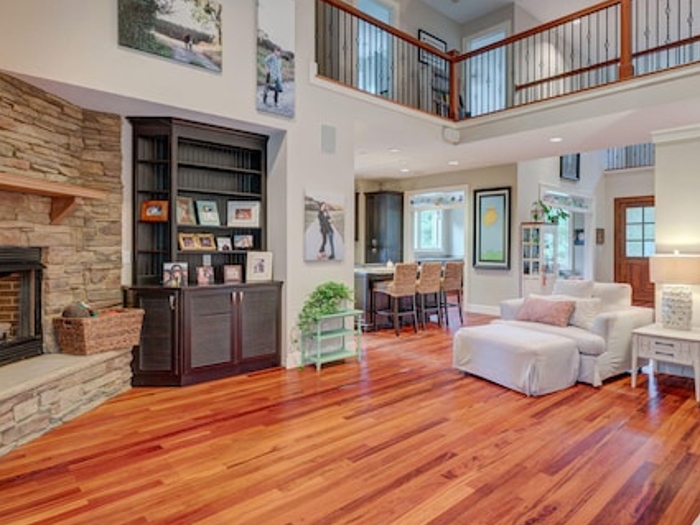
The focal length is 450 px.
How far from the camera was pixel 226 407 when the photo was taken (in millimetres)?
3662

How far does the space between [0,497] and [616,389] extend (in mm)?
4144

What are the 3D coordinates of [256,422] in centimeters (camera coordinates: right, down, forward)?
(-62, 112, 333)

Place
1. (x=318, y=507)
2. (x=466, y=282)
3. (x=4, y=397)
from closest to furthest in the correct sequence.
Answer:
(x=318, y=507) < (x=4, y=397) < (x=466, y=282)

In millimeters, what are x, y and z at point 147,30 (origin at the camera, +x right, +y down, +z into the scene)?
(-1533, -1811, 3800)

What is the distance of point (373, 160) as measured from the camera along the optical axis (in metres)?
7.37

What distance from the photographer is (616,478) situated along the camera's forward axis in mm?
2235

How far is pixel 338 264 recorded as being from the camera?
195 inches

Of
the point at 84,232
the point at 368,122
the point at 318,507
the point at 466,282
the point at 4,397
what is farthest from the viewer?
the point at 466,282

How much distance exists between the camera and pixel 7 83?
3.57 meters

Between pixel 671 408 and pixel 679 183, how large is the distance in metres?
2.06

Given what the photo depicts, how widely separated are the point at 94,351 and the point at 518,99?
22.5 ft

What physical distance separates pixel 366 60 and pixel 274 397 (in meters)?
5.15

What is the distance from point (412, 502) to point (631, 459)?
1.34 m

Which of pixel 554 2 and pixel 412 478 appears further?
pixel 554 2

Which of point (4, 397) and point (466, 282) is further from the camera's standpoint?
point (466, 282)

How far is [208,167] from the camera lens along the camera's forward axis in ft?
14.9

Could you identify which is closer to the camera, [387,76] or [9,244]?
[9,244]

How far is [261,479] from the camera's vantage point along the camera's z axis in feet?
8.25

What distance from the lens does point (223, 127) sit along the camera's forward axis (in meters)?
4.56

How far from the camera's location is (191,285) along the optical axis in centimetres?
452

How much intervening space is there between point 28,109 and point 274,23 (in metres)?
2.11

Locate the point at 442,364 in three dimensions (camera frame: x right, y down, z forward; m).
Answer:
(0.98, 1.06, 4.63)
